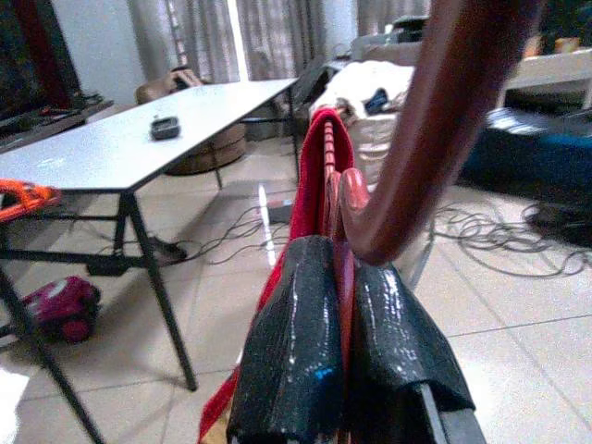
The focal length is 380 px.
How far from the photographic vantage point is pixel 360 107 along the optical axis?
1.035 m

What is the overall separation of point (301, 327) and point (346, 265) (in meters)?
0.018

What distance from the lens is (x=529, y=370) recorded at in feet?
3.345

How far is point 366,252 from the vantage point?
0.193 feet

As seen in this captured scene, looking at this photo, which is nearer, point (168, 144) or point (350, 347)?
point (350, 347)

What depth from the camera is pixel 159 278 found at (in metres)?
0.901

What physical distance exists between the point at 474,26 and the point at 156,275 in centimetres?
92.7

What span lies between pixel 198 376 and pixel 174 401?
9.5 cm

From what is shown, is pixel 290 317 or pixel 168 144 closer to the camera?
pixel 290 317

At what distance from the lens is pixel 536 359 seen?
1.048 metres

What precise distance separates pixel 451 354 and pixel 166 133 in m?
1.105

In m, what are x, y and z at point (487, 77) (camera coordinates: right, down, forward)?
(0.026, -0.020, 0.051)

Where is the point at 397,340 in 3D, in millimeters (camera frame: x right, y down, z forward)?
(15, 19, 58)

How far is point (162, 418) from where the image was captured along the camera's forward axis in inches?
39.06

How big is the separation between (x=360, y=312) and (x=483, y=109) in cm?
3.7

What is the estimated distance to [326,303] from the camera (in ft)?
0.212

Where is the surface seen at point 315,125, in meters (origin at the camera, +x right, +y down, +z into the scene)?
(0.006, -0.033, 0.134)

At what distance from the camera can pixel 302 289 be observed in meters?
0.066

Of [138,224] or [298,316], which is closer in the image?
[298,316]

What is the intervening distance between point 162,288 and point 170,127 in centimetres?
45.3

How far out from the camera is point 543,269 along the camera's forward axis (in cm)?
136.1
